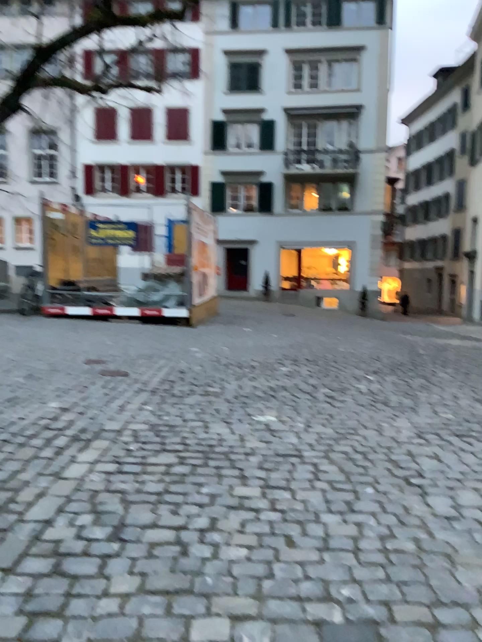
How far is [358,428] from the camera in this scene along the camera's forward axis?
4109 mm

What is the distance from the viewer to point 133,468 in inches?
124

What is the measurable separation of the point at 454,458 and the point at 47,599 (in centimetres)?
269

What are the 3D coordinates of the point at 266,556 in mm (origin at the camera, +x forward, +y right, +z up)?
(2244, 111, -1035)

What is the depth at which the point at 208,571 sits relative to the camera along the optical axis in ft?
6.95

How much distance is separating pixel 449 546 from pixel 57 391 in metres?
3.45

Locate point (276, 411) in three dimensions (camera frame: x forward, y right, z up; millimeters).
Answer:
(4508, 309, -833)

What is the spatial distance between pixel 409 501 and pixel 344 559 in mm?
767

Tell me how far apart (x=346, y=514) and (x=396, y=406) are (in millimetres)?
2253

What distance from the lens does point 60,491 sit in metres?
2.83

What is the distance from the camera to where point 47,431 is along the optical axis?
146 inches

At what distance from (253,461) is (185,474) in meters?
0.47

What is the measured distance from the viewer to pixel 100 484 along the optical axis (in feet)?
9.61

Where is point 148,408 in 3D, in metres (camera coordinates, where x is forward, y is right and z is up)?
(4.38, -0.76, -0.79)

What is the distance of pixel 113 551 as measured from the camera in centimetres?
226

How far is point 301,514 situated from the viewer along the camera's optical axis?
8.71ft

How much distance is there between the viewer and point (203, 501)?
276 centimetres
